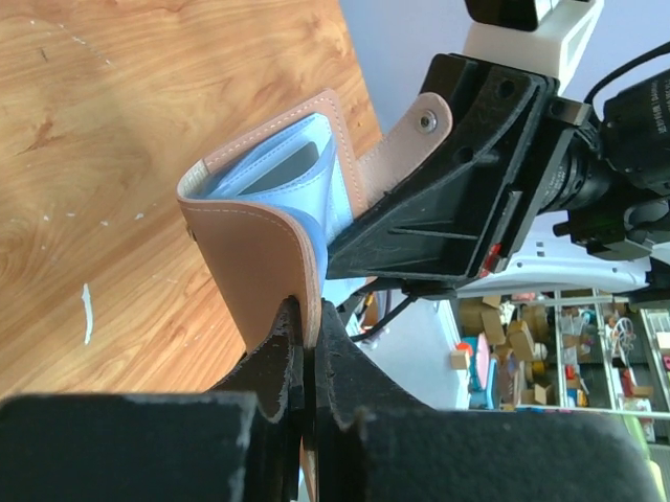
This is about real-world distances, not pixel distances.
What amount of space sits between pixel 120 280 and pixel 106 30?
6.29 inches

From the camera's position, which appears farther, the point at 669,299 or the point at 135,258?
the point at 669,299

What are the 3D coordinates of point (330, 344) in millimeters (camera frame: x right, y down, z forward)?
(-1, 21, 102)

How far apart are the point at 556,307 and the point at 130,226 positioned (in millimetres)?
5048

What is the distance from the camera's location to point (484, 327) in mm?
4256

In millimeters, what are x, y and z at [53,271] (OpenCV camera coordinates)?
(-150, 11, 232)

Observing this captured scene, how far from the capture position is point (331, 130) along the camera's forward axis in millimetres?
177

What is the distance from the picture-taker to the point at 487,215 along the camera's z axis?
0.220m

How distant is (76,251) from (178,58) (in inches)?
6.80

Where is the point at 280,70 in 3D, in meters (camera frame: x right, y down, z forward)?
(-0.057, -0.186, 0.464)

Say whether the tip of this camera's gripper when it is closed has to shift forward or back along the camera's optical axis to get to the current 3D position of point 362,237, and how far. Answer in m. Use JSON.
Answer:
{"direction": "forward", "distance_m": 0.052}

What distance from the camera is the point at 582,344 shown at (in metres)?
4.342

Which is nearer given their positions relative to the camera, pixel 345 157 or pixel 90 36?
pixel 345 157

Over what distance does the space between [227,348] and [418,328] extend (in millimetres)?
458

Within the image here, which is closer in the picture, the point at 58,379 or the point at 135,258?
the point at 58,379

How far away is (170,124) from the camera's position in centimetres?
31.9

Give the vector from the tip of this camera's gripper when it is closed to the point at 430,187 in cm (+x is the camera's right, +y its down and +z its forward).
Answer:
(5.0, -4.7, 5.4)

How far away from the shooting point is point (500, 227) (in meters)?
0.226

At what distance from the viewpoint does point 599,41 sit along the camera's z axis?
0.598 m

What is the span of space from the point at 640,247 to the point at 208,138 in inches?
12.47

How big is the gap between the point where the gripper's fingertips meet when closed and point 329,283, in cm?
5.8

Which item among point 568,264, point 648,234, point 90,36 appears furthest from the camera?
point 568,264

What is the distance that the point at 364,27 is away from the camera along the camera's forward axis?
0.675 metres

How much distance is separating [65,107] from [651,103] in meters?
0.315

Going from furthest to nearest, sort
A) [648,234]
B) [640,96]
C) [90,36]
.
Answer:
[648,234]
[90,36]
[640,96]

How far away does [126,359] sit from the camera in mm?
264

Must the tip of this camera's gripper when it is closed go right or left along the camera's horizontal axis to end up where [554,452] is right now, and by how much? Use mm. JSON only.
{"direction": "right", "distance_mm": 24}
